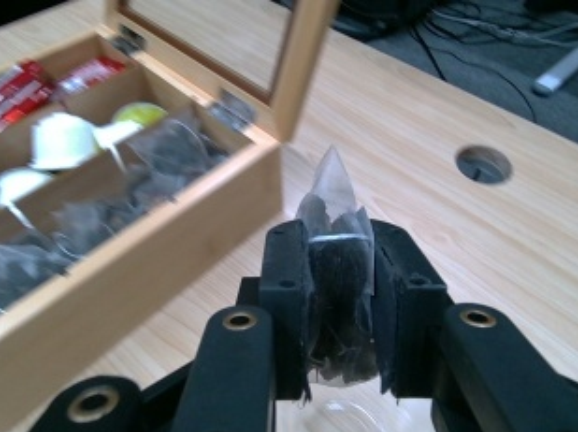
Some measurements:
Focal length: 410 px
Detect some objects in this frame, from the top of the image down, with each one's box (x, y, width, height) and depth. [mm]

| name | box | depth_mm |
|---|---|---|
| red sachet | [52, 56, 73, 45] | 348 |
| white creamer cup | [30, 112, 67, 58] | 278 |
| white creamer cup | [94, 122, 48, 26] | 288 |

